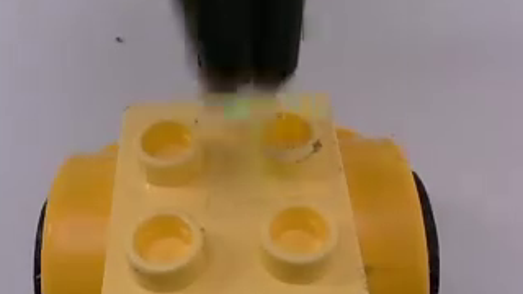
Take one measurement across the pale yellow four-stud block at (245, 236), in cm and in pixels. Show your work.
True size ~ 3.1 cm
Edges: (106, 247), (356, 229)
Size in pixels = sqrt((356 - 106)**2 + (247 - 229)**2) = 251 px
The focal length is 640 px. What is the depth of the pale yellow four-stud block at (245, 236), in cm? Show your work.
Distance = focal length * true size / size in pixels = 640 * 3.1 / 251 = 7.9 cm
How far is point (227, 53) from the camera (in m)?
0.070
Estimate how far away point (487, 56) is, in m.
0.165
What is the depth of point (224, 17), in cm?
6.8
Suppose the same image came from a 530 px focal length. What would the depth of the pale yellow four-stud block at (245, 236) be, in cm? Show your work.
Distance = focal length * true size / size in pixels = 530 * 3.1 / 251 = 6.5 cm
